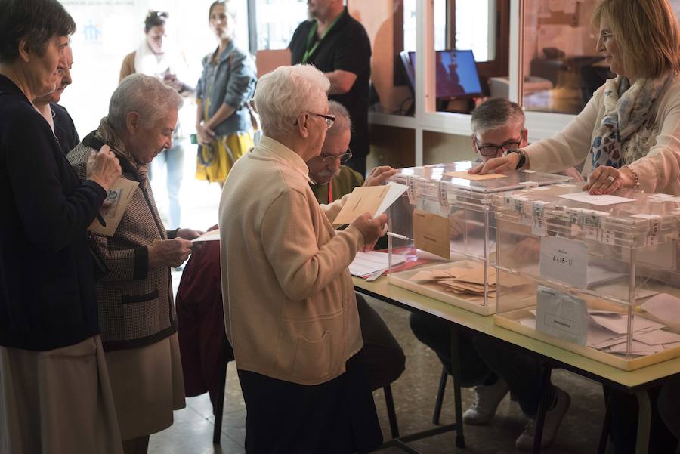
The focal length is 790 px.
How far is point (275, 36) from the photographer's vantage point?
723cm

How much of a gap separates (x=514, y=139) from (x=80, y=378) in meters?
1.85

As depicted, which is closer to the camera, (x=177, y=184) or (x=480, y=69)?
(x=480, y=69)

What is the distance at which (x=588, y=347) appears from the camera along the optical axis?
201cm

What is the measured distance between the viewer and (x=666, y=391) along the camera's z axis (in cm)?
225

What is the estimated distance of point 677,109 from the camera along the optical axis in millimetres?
2396

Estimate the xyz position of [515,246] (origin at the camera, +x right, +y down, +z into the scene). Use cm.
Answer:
(50, 6, 224)

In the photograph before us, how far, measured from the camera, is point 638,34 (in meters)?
2.37

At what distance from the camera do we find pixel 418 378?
371cm

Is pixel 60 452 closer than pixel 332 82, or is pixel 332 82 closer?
pixel 60 452

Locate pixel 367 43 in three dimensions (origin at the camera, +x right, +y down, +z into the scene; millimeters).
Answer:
(171, -1138, 4914)

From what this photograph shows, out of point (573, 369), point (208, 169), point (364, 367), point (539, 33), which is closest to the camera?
point (573, 369)

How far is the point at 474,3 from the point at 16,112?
3.49m

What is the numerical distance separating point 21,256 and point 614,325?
152 cm

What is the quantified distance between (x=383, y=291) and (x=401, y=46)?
10.1ft

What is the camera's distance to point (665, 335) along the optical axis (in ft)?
6.71

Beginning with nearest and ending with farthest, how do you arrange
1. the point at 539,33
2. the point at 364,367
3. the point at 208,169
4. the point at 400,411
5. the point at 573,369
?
the point at 573,369 → the point at 364,367 → the point at 400,411 → the point at 539,33 → the point at 208,169

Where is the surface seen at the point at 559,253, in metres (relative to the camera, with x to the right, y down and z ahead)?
(0.56, 0.07, 2.02)

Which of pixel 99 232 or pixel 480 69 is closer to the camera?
pixel 99 232

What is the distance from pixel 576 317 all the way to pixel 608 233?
0.25 metres

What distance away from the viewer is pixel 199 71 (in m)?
6.92

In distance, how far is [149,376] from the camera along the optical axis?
240cm

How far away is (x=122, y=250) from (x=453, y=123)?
9.54ft
